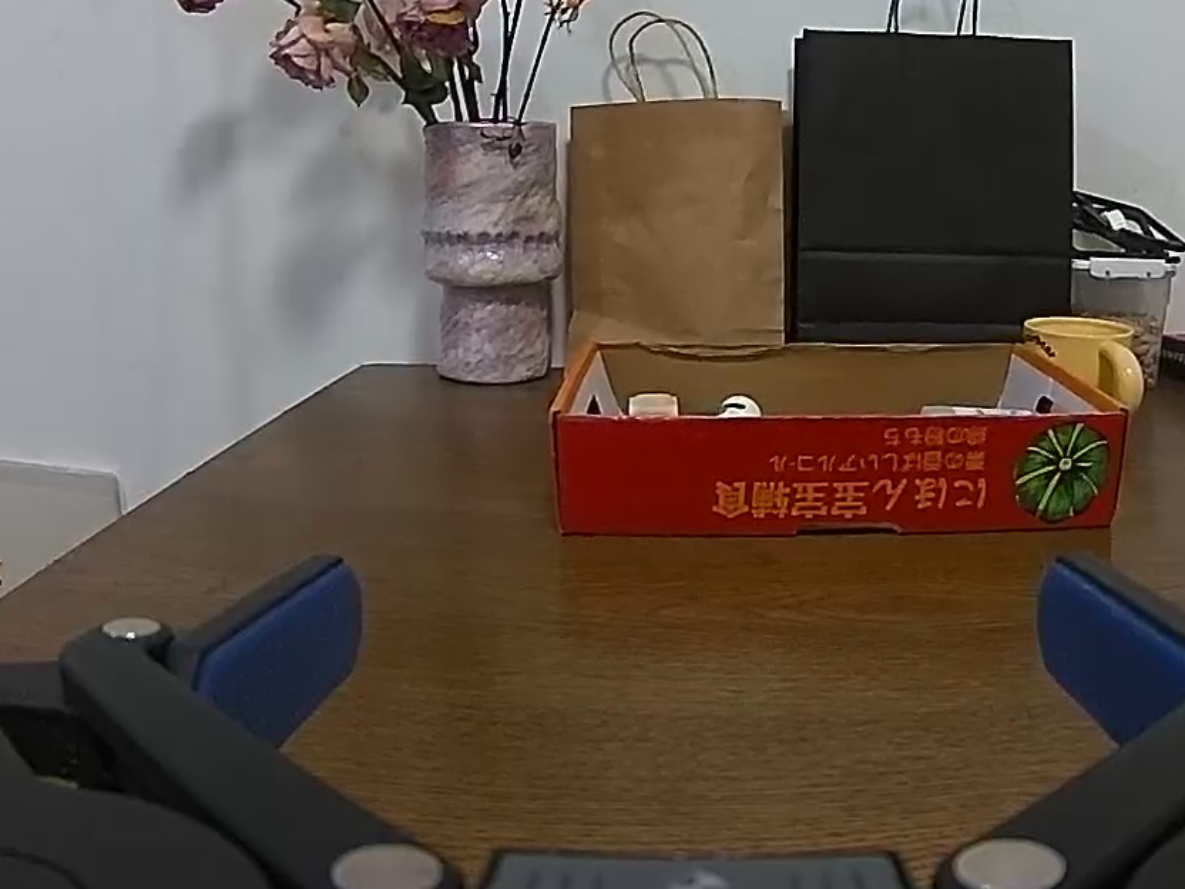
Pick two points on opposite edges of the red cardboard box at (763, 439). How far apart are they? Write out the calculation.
True size ~ 32.9 cm
Edges: (554, 439), (1124, 439)
Size in pixels = 1124 - 554 = 570 px
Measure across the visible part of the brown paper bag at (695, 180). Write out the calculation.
True size ~ 21.0 cm
Edges: (568, 180), (784, 180)
Size in pixels = 784 - 568 = 216 px
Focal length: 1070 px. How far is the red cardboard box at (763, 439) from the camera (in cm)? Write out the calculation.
Depth = focal length * true size / size in pixels = 1070 * 32.9 / 570 = 61.8 cm
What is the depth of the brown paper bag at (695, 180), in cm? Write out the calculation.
Depth = focal length * true size / size in pixels = 1070 * 21.0 / 216 = 104.0 cm
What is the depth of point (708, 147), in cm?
99.6
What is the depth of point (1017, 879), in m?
0.059
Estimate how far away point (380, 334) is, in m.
1.097
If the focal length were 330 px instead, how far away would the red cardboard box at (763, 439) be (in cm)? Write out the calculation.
Depth = focal length * true size / size in pixels = 330 * 32.9 / 570 = 19.0 cm
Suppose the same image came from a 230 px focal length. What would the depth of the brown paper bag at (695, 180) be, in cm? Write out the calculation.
Depth = focal length * true size / size in pixels = 230 * 21.0 / 216 = 22.4 cm
